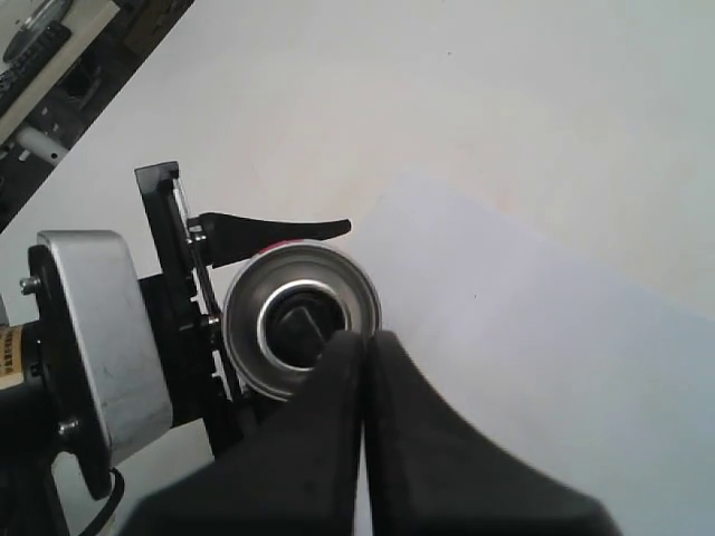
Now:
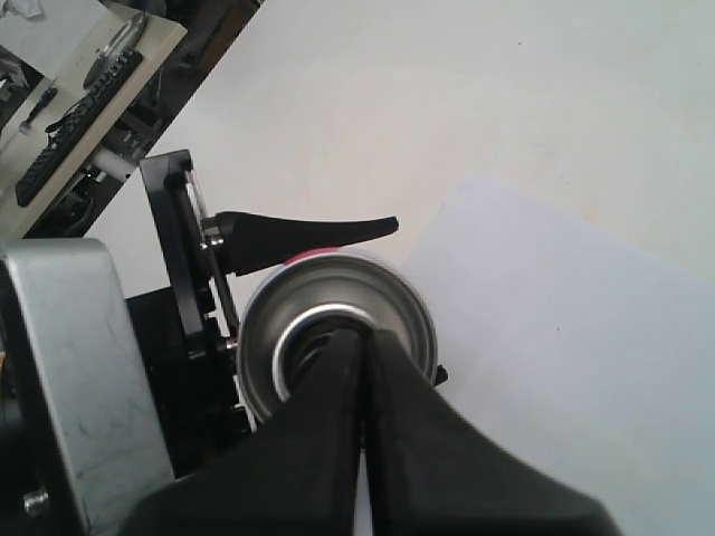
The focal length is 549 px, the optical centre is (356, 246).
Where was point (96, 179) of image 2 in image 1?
[19, 157]
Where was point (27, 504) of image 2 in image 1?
[61, 428]
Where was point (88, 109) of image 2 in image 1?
[12, 84]
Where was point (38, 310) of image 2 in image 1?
[73, 281]
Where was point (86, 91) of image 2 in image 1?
[8, 64]
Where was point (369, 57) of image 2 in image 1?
[311, 62]
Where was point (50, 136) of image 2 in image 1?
out of view
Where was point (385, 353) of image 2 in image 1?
on the gripper
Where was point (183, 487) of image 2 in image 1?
on the gripper
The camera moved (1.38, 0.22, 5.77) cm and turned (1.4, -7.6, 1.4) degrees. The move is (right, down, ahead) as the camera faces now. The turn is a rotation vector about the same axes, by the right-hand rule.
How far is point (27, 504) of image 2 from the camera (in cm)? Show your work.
In image 1: (61, 428)
Lens distortion: small
With the camera's turn undone = (61, 428) rotated by (-1.4, 7.6, -1.4) degrees = (151, 438)
Shift in x = 151 − 27 = 124 px
Pixels from centre = 151 − 356 = -205 px
Depth = (focal length × move right − pixels from centre × move ahead) / shift = (549 × 1.38 − (-205) × 5.77) / 124 = (757.62 − (-1182.85)) / 124 = 1940.47 / 124 = 15.6 cm
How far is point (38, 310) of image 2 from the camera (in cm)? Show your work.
In image 1: (73, 281)
Lens distortion: small
With the camera's turn undone = (73, 281) rotated by (-1.4, 7.6, -1.4) degrees = (160, 298)
Shift in x = 160 − 38 = 122 px
Pixels from centre = 160 − 356 = -196 px
Depth = (focal length × move right − pixels from centre × move ahead) / shift = (549 × 1.38 − (-196) × 5.77) / 122 = (757.62 − (-1130.92)) / 122 = 1888.54 / 122 = 15.5 cm
